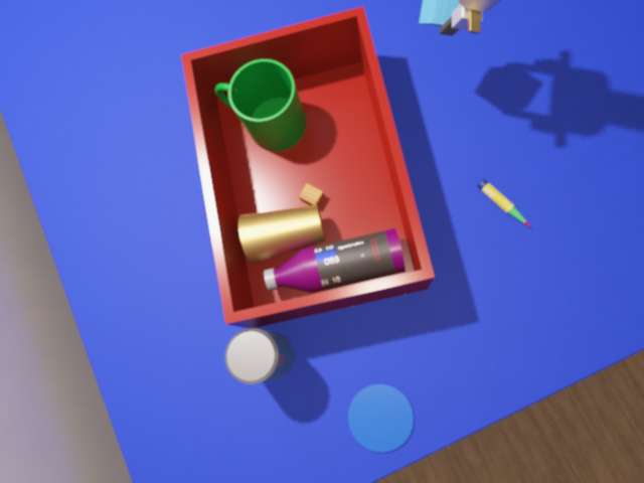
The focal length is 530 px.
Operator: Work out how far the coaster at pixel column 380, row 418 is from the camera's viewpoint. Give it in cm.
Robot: 72.1 centimetres
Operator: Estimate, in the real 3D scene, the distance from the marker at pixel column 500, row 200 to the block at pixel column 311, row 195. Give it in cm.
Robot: 26.8 centimetres
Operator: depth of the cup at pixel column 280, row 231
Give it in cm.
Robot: 72.4 centimetres
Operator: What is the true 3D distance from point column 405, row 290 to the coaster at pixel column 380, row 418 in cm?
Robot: 17.7 centimetres
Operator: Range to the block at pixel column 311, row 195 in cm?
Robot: 77.7 centimetres
